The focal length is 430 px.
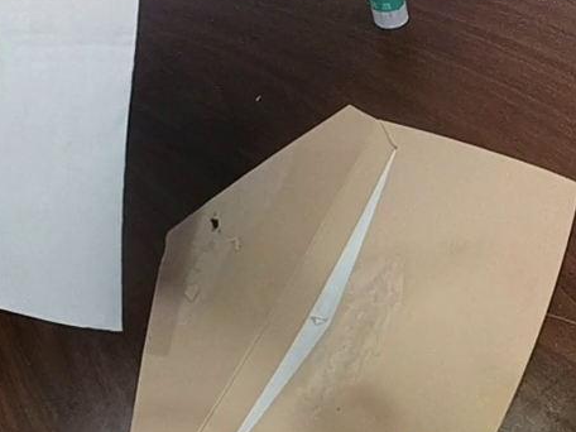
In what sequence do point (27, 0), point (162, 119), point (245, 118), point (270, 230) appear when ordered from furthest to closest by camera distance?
point (162, 119), point (245, 118), point (270, 230), point (27, 0)

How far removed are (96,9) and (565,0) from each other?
11.54 inches

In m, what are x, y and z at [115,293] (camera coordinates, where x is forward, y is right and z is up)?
(0.131, -0.056, -0.025)

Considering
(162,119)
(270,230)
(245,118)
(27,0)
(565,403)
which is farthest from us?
(162,119)

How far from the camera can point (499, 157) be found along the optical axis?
19.2 cm

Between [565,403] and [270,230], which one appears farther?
[270,230]

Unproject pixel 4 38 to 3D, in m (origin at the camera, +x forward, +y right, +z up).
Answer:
(0.111, -0.091, 0.060)

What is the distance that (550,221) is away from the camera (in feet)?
0.553

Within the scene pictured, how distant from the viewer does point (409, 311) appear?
170 mm

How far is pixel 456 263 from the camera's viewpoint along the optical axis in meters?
0.173

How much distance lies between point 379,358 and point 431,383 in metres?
0.024

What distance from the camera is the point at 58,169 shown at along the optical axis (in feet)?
0.398

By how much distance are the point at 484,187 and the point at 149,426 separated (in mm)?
193

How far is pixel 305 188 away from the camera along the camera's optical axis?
8.56 inches

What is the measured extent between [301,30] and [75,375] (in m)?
0.271

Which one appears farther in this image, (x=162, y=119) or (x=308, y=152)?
(x=162, y=119)

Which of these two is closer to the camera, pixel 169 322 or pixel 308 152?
pixel 169 322

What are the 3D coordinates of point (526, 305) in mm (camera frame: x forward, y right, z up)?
(155, 98, -35)

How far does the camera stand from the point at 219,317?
0.197 m

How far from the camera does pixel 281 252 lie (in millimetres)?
203

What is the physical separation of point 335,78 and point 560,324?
0.608ft

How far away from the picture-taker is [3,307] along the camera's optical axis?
0.423ft

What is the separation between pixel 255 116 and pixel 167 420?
179 millimetres
